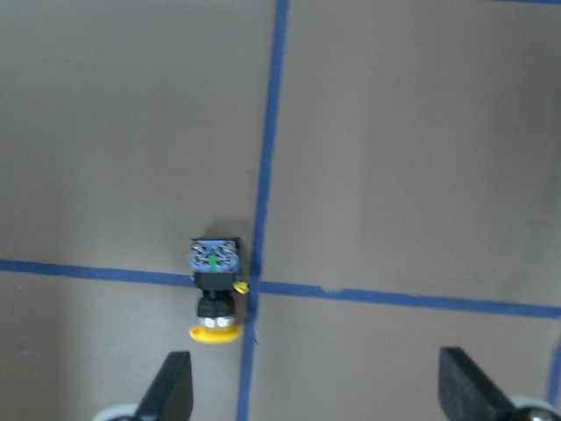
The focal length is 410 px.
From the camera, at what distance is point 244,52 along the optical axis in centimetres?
31.0

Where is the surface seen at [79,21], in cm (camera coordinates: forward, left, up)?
(31.6, 15.8, 14.9)

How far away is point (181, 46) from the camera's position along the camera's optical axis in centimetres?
31.3

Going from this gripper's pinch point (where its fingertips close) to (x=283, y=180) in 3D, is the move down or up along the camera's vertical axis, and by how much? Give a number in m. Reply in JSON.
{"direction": "up", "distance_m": 0.082}

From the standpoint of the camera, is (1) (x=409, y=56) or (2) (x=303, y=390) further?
(2) (x=303, y=390)

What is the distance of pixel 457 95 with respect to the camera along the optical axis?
30.3 centimetres

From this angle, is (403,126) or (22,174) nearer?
(403,126)

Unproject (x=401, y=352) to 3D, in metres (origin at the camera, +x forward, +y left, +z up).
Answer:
(0.318, -0.094, -0.110)

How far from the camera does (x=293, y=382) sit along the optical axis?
1.067 feet

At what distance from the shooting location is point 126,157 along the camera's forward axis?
0.321 metres

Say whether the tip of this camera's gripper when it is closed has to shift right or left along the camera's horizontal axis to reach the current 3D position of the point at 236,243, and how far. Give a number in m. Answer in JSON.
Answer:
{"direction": "left", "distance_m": 0.046}

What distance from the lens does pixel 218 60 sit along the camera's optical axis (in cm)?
31.2

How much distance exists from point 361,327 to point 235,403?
0.393ft

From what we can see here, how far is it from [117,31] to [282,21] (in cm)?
12.8

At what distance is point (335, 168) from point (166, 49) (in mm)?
159

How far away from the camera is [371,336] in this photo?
31.9cm

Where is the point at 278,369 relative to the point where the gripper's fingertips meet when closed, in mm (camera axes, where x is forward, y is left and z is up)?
(165, 15, -68)

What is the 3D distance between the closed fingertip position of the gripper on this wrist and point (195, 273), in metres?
0.156

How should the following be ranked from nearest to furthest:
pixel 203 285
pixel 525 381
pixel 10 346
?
pixel 203 285 < pixel 525 381 < pixel 10 346

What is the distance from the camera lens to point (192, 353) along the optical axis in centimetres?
32.9

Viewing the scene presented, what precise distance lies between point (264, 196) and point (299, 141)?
0.163ft

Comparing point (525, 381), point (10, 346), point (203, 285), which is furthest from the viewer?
point (10, 346)

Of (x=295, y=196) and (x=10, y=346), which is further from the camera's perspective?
(x=10, y=346)

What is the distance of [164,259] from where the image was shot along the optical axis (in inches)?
12.80

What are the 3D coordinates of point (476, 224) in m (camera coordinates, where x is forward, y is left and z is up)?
(0.308, -0.148, -0.009)

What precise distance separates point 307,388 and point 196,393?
0.090 metres

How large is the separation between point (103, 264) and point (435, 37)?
1.019 ft
